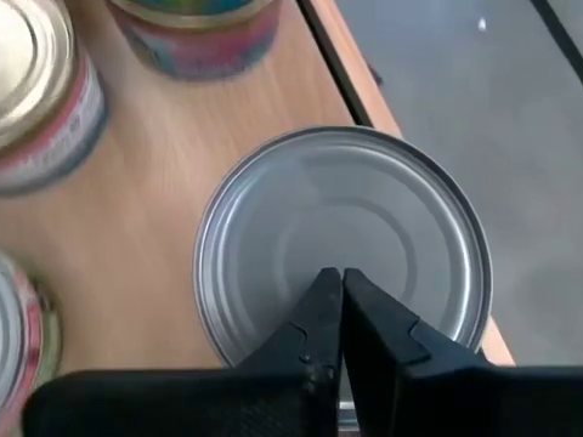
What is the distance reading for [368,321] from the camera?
7.4cm

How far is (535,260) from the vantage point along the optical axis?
44.62 inches

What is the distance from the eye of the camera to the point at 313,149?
11.8 cm

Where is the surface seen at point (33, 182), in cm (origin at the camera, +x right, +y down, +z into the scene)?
(-10.4, -1.5, 16.1)

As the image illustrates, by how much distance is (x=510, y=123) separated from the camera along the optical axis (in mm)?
1246

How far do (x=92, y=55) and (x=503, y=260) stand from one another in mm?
1194

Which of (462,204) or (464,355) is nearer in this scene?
(464,355)

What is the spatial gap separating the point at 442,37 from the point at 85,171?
55.75 inches

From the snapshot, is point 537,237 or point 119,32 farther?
point 537,237

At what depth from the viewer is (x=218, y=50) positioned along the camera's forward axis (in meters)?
0.169

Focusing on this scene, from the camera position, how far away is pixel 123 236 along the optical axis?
0.546 ft

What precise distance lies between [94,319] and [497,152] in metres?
1.306

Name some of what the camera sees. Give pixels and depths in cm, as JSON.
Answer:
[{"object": "can", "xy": [343, 243], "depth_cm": 11.5}]

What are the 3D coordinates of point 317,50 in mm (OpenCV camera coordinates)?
(13, -85, 198)

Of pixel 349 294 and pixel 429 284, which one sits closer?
pixel 349 294

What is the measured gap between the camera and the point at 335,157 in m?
0.118

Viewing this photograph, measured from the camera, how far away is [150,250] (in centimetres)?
16.6

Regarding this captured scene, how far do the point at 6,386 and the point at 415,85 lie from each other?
131.4cm
